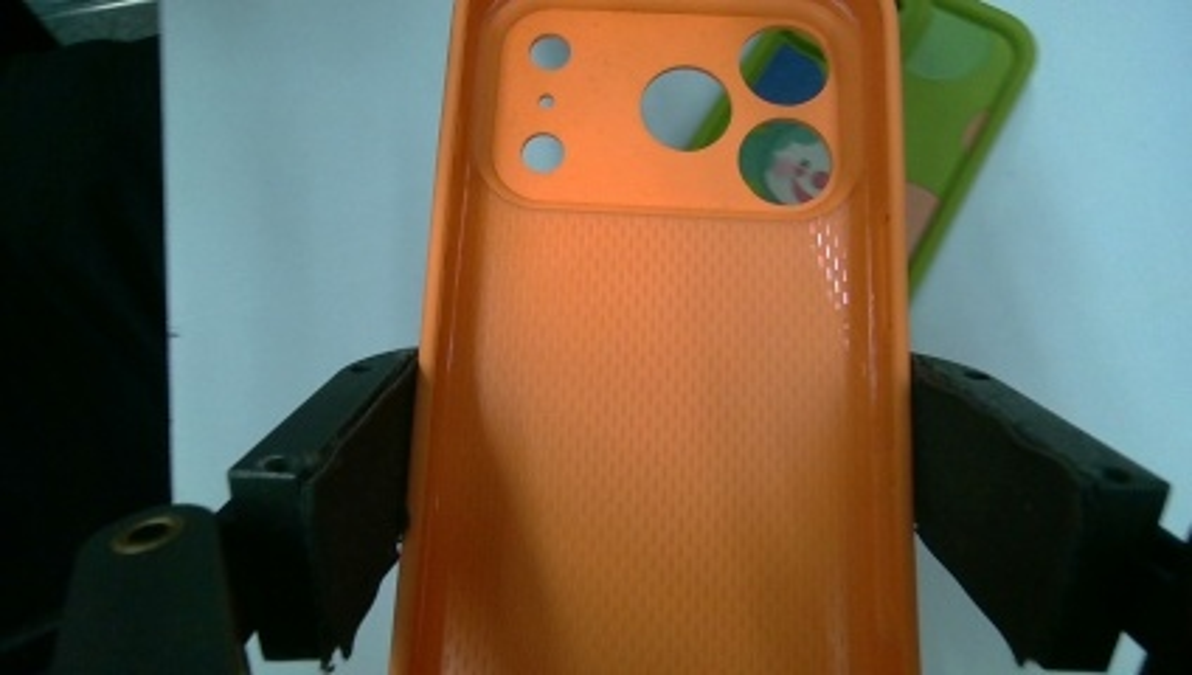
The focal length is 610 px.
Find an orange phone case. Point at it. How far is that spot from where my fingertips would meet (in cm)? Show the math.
Where the fingertips would meet: at (644, 373), depth ≈ 11.2 cm
Orange phone case: at (659, 473), depth ≈ 8.5 cm
Forward = object depth - fingertip depth = 8.5 - 11.2 = -2.7 cm
Right of the fingertips ≈ 0.0 cm
Down from the fingertips ≈ 1.2 cm
Total distance = √(forward² + right² + down²) = √((-2.7)² + 0.0² + 1.2²) = 3.0 cm
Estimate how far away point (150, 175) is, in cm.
25.6
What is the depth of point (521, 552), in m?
0.08
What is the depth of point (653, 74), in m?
0.10
